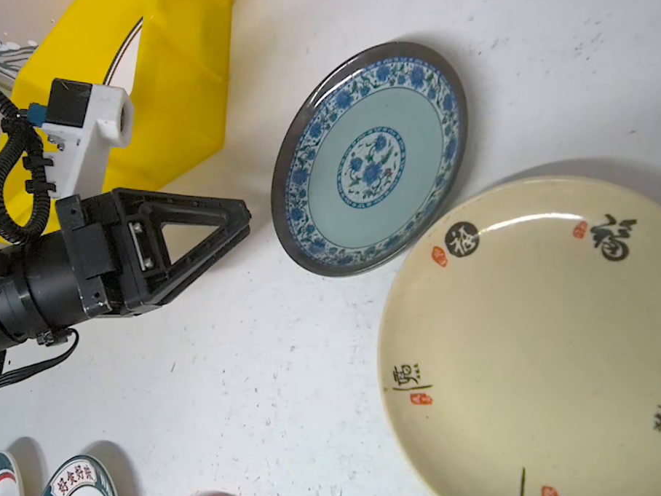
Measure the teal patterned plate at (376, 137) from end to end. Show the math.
True size ≈ 15.0 cm
Edges: (320, 274), (418, 44)
Size in the image = √((418 - 320)² + (274 - 44)²) = 250 px
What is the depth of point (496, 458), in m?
0.226
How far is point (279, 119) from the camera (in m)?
0.415
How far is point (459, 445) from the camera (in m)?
0.236
